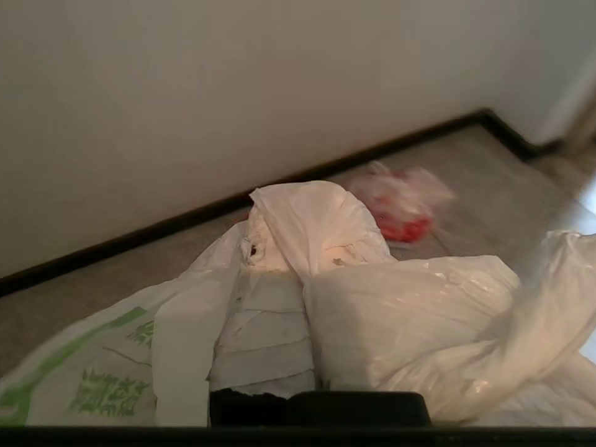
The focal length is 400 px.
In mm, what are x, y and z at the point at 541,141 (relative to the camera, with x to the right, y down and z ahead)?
(646, -218, 1121)

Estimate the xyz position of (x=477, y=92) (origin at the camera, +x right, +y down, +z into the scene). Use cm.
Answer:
(46.5, -34.4, 108.6)

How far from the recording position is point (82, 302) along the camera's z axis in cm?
77.0

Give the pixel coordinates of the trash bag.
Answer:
(422, 322)

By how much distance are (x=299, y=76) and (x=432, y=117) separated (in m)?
0.479

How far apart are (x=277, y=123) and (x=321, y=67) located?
137 mm

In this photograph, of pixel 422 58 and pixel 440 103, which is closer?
pixel 422 58

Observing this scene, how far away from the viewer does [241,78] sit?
69.1cm

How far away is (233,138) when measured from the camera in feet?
2.579

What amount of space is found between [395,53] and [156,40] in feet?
1.598

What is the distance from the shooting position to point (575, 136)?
1.139 meters

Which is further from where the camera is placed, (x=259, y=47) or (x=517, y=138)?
(x=517, y=138)

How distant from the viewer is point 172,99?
2.144 feet

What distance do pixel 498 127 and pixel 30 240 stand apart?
3.884 feet

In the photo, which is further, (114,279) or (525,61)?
(525,61)

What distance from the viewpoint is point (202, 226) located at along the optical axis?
90.2cm

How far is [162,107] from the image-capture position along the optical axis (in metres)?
0.657

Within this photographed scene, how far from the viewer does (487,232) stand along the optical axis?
0.936 m
